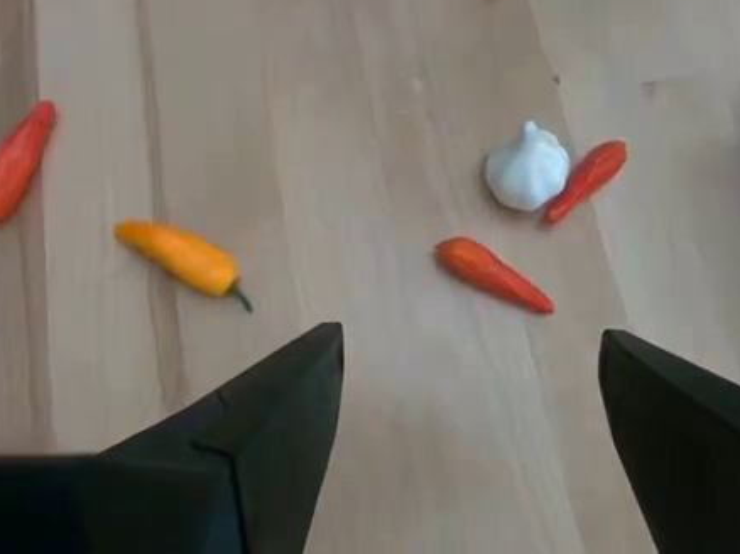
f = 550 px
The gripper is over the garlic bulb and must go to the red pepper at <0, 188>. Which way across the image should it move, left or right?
Left
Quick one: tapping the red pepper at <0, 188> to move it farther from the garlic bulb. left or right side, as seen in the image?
Right
